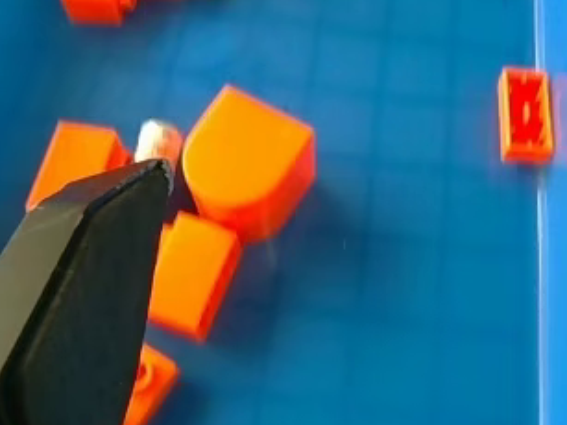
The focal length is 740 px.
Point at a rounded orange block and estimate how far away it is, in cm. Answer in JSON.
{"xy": [250, 163], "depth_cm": 19.4}
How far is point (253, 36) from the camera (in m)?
0.248
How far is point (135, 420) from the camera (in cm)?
18.3
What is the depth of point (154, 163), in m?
0.097
